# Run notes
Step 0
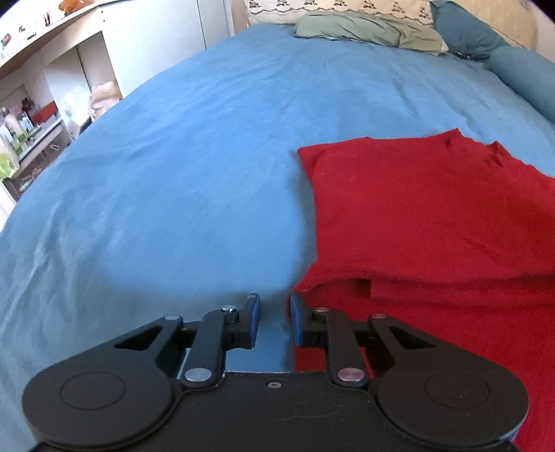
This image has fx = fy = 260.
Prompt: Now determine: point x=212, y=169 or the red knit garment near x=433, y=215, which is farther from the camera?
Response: point x=212, y=169

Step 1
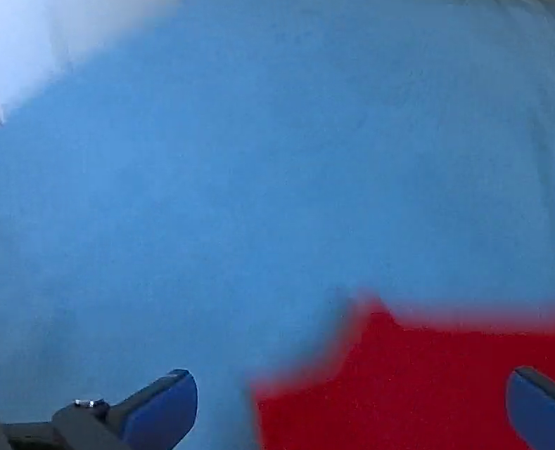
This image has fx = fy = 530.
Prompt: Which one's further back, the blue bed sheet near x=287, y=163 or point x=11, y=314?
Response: blue bed sheet near x=287, y=163

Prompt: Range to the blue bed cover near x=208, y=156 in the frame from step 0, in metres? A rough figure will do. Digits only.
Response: 0.25

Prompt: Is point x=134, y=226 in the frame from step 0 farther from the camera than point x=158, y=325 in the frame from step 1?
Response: no

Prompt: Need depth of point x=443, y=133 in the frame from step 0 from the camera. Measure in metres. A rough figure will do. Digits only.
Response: 0.26

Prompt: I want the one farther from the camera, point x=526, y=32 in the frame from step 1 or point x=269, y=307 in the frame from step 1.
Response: point x=526, y=32 in the frame from step 1

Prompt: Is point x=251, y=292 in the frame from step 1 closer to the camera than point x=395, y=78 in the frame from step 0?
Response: yes

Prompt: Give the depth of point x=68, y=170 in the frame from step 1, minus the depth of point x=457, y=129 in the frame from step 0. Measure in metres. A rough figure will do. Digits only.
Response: 0.17

